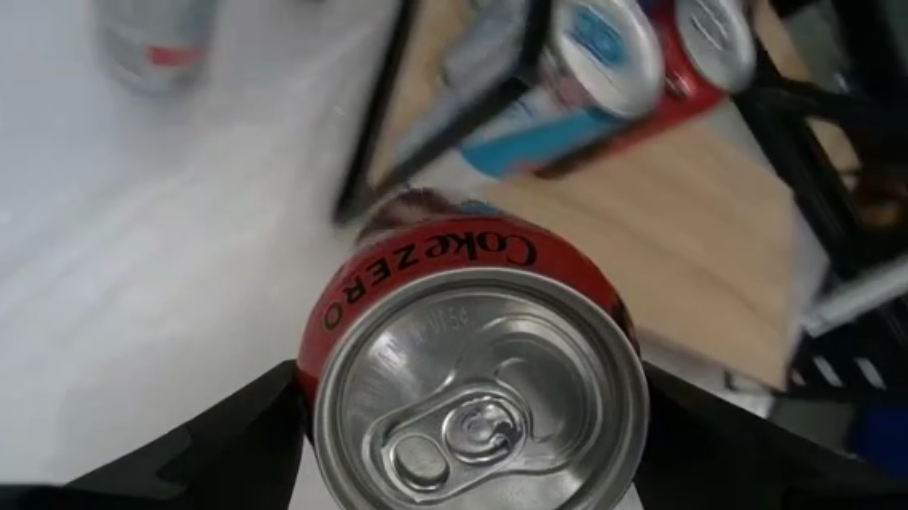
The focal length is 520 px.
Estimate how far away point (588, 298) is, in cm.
8.1
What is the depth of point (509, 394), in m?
0.08
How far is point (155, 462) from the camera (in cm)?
6.3
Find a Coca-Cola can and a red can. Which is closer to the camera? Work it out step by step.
Coca-Cola can: pixel (473, 380), depth ≈ 8.2 cm
Red can: pixel (704, 31), depth ≈ 22.8 cm
Depths: 8.2 < 22.8
Closer: Coca-Cola can
